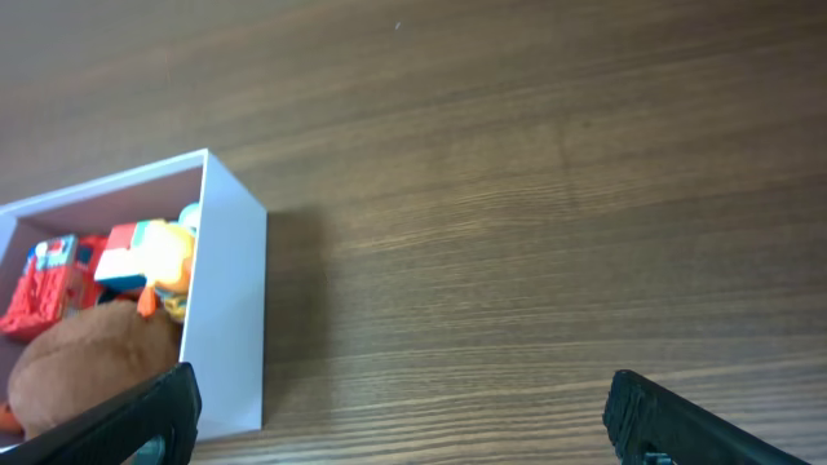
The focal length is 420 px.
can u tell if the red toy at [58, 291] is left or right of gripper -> Left, I think.
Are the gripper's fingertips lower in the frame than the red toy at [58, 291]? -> Yes.
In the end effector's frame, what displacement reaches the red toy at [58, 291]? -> Move the gripper 26.3 cm left, 9.8 cm down and 18.9 cm forward.
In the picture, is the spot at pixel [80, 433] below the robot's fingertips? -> Yes.
